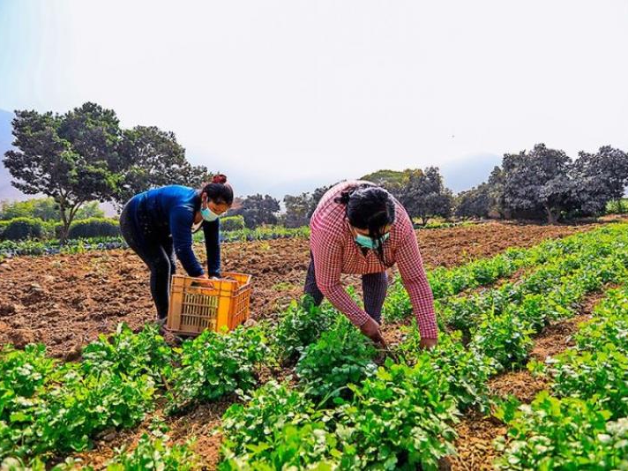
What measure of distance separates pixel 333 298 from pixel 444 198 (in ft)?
98.8

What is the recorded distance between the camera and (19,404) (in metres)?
2.45

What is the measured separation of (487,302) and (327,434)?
369 centimetres

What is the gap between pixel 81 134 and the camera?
82.8 feet

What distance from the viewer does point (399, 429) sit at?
6.13 ft

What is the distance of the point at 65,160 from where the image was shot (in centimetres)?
1997

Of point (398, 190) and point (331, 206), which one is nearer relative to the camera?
point (331, 206)

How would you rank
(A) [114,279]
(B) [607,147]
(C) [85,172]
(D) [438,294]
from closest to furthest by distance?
(D) [438,294], (A) [114,279], (C) [85,172], (B) [607,147]

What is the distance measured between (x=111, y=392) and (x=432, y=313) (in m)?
2.21

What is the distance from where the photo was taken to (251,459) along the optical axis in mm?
1839

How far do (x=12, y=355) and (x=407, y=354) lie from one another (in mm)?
2754

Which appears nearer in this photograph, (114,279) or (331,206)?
(331,206)

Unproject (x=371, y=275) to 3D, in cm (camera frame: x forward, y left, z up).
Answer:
(339, -48, -34)

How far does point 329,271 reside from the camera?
2.85 metres

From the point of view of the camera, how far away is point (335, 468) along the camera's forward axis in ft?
5.33

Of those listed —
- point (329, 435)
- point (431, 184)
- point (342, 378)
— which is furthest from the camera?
point (431, 184)

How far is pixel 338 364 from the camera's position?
2644 millimetres

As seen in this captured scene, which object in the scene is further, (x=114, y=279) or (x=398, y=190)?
(x=398, y=190)

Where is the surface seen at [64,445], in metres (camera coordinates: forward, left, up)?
(2.34, 1.44, -1.22)

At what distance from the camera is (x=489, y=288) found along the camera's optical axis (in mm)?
6902

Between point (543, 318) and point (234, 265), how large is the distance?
24.5 feet

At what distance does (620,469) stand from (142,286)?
25.3ft

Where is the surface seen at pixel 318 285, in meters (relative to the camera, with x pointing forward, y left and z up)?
(2.92, -0.04, -0.36)
